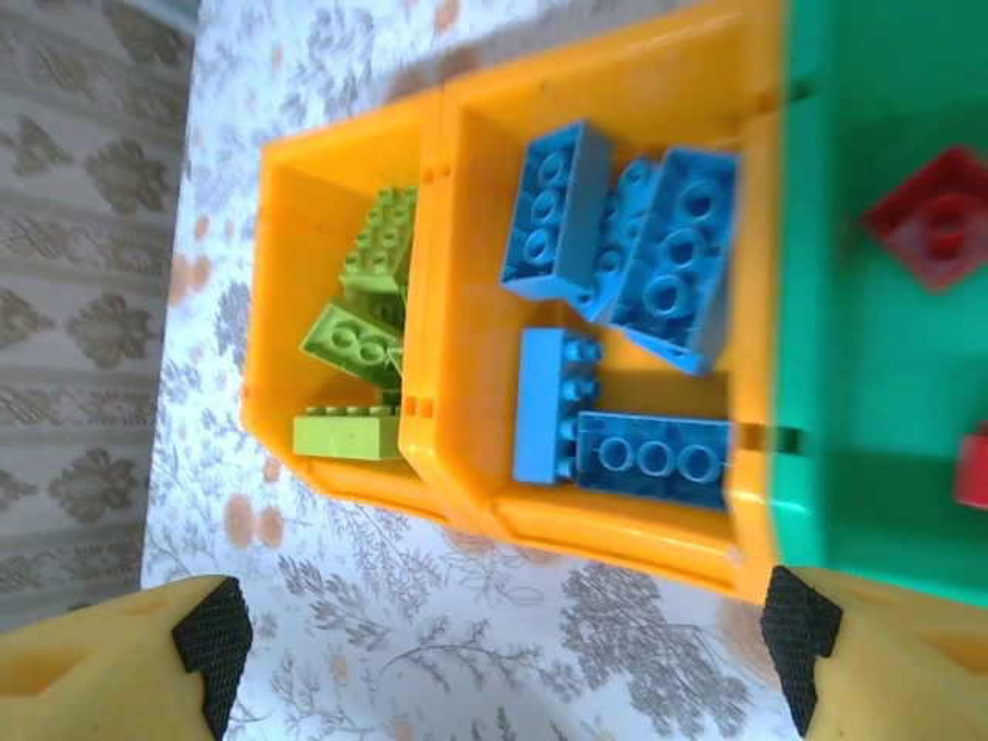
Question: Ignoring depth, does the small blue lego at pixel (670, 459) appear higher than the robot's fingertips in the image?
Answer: yes

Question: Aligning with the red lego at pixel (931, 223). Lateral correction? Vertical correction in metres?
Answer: 0.13 m to the right, 0.04 m up

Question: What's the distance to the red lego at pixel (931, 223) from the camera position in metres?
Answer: 0.18 m

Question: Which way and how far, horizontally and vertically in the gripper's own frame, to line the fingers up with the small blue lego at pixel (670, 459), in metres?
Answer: 0.06 m to the right, 0.05 m down

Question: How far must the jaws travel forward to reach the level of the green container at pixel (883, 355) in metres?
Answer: 0.11 m

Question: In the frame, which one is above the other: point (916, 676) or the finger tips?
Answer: the finger tips

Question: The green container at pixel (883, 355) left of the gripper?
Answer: no

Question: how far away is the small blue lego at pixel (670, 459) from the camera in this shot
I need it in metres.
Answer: 0.22 m

